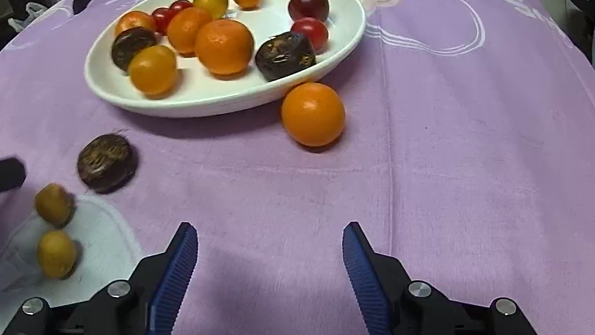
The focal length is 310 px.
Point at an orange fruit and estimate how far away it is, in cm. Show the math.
Location: (312, 112)
Edge pixels: (281, 115), (345, 115)
Size in the image = 345 − 281 = 64 px
Actual size ≈ 3.8 cm
Distance = focal length × actual size ÷ size in the image = 310 × 3.8 ÷ 64 = 18.4 cm
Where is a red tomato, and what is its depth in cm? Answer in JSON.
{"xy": [309, 27], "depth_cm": 23.0}
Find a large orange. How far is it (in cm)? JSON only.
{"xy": [183, 29], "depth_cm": 24.5}
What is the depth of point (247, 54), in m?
0.221
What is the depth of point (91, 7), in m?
0.430
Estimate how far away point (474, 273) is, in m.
0.123
